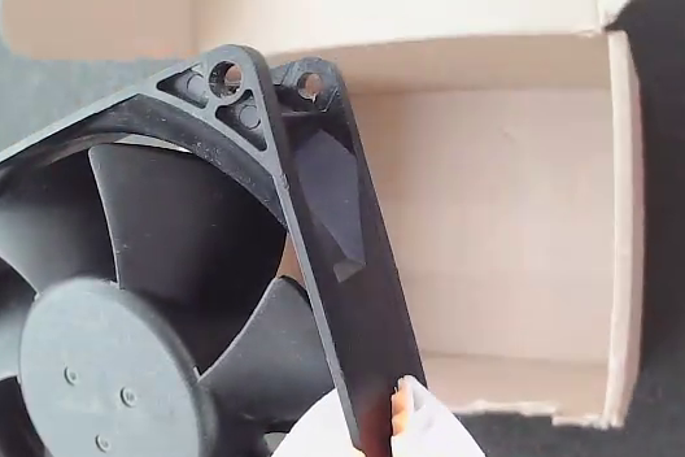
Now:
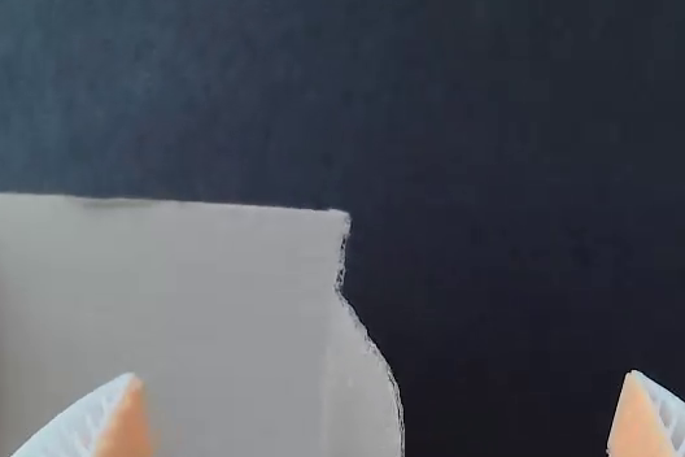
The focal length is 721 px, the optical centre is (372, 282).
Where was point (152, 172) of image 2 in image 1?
out of view
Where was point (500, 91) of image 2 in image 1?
out of view
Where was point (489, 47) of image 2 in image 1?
out of view
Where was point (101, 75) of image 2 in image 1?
out of view
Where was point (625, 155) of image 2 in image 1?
out of view
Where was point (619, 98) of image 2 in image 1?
out of view
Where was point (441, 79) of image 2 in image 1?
out of view
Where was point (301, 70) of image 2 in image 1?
out of view
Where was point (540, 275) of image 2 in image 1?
out of view
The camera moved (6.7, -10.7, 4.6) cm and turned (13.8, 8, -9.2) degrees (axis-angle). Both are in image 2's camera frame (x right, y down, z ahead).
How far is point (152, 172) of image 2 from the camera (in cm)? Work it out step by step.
In image 1: out of view, so can't triangulate
Depth by eye: about 34.2 cm
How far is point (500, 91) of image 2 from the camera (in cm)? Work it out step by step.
In image 1: out of view, so can't triangulate
Depth by eye: about 30.0 cm
